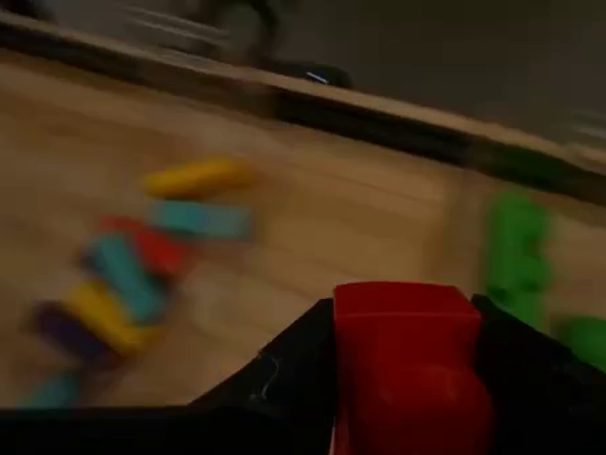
If sunlight bounced off a mirror at the red block at pixel (415, 412) and landed on the yellow block at pixel (190, 180), which way in the frame would the reflected light travel, left or right?
Left
With y measured downward from the top of the image, whose center has the higher y number, the yellow block at pixel (190, 180) or the red block at pixel (415, 412)?
The red block
If you read the photo like a line of English text, does the yellow block at pixel (190, 180) come after or before the middle?
Before
